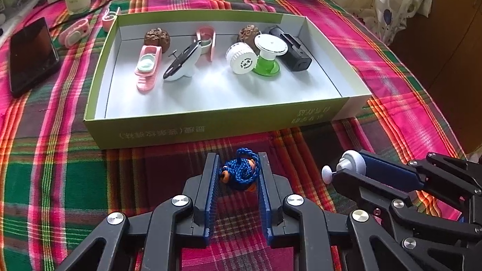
> Would shifting the white spool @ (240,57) to the right, in the camera's view, reduce its clearance from the pink clip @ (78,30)?
no
> If only the left half of the picture were blacked out, would the pink clip be mostly blacked out too?
yes
